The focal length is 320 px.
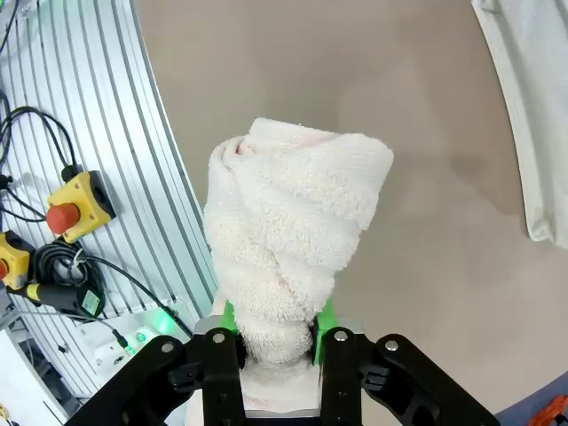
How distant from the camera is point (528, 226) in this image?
0.277m

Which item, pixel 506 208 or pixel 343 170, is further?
pixel 506 208

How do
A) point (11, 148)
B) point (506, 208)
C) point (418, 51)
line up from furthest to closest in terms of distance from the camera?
point (11, 148) → point (506, 208) → point (418, 51)

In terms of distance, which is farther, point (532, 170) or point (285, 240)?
point (532, 170)

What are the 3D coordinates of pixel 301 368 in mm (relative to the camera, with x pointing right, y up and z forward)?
(7, -62, 123)

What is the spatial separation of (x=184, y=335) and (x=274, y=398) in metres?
0.400

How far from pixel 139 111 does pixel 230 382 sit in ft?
1.378

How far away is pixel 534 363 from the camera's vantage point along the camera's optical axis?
335 mm

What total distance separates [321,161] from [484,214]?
26.1 centimetres

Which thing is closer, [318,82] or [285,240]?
[285,240]

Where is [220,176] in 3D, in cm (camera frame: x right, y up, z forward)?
(-2.4, 1.6, 11.9)

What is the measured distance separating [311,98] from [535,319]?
1.277ft

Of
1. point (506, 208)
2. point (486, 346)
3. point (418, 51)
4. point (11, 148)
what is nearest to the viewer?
point (418, 51)

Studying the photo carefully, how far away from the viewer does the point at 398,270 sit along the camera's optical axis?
11.84 inches

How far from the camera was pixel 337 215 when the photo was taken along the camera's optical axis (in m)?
0.111

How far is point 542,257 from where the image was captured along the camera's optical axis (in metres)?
0.294

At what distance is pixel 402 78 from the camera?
0.258 m

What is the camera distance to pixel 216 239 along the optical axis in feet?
0.389

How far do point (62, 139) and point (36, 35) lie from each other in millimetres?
210

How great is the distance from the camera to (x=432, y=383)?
0.272 feet

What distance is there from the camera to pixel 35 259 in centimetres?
44.7

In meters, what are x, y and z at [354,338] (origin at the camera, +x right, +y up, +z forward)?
(0.024, -0.042, 0.105)

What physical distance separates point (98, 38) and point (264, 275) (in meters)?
0.477
